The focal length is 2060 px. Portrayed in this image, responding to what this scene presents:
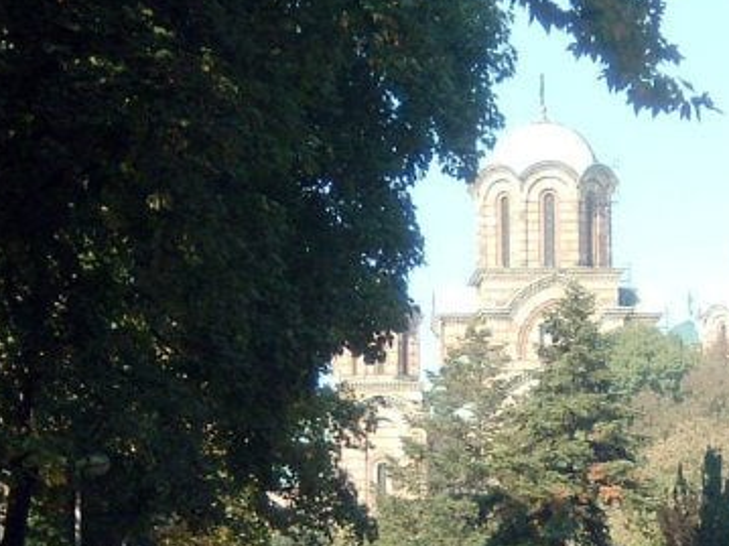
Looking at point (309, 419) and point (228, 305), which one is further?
point (309, 419)

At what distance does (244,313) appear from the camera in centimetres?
2139

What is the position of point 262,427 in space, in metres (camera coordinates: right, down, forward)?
(-1.33, 2.03, 27.18)

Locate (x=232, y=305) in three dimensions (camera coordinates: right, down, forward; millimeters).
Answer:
(-1330, 331, 20944)

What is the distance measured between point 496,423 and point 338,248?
51.1m

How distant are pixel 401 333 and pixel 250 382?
2934mm

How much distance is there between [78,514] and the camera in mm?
37946

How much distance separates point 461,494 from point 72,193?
55.9 meters

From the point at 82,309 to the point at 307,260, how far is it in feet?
11.9

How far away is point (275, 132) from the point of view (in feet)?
62.2

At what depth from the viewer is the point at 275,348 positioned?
2436 cm

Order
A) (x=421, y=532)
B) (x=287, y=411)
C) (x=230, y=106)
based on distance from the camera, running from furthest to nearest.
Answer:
(x=421, y=532) → (x=287, y=411) → (x=230, y=106)

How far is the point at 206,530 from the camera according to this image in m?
39.7

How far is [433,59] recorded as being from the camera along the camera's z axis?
21.8m

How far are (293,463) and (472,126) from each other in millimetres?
8157

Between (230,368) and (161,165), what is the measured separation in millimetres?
7326

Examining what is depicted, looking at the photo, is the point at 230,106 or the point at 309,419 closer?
the point at 230,106

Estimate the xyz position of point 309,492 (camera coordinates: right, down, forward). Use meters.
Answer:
(-0.95, 3.81, 35.80)

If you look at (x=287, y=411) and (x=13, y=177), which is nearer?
(x=13, y=177)

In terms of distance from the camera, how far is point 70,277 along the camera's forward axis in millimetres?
20728

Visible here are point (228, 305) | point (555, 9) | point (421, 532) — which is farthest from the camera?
point (421, 532)

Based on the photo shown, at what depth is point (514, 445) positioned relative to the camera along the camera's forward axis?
177ft

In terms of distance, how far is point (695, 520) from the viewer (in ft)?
105
